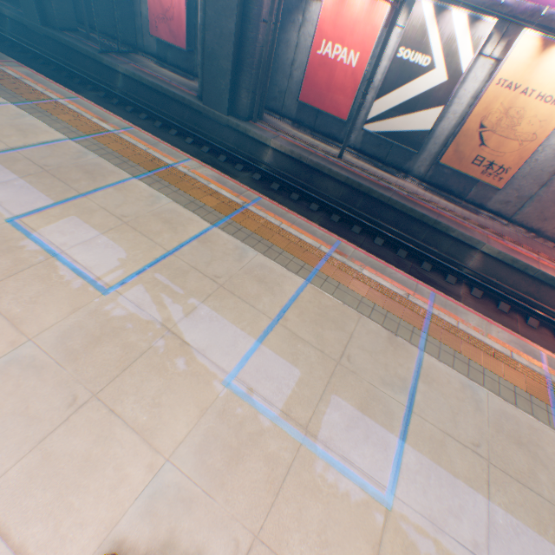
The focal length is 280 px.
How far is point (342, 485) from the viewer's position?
4.16 m

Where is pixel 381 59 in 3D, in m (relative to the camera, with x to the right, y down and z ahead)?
(4.32, -9.03, 11.48)

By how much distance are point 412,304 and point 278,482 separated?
5.32 m

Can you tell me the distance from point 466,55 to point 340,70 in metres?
4.62

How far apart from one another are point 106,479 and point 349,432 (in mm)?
3613

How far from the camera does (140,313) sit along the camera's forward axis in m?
5.31

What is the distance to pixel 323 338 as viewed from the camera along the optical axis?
232 inches

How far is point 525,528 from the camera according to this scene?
4.34m

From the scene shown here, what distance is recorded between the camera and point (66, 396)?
4.12 m

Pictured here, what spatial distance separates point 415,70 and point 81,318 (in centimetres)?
1361

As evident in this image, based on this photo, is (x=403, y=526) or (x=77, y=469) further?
(x=403, y=526)

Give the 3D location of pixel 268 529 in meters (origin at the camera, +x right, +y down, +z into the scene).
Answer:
(-0.12, 3.30, 3.64)

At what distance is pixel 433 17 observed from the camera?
966 cm

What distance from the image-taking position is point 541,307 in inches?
414

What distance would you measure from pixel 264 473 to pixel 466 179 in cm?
1383

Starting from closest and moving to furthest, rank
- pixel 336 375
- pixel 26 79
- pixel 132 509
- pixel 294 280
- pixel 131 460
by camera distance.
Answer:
pixel 132 509
pixel 131 460
pixel 336 375
pixel 294 280
pixel 26 79

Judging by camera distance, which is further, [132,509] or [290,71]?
[290,71]

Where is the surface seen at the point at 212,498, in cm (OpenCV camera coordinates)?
(-87, 296, 372)

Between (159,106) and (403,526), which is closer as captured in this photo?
(403,526)

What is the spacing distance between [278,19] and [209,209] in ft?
31.0

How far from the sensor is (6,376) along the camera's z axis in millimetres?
4113

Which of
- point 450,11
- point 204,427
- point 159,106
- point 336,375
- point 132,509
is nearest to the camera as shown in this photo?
point 132,509

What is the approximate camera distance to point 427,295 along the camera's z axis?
776 cm
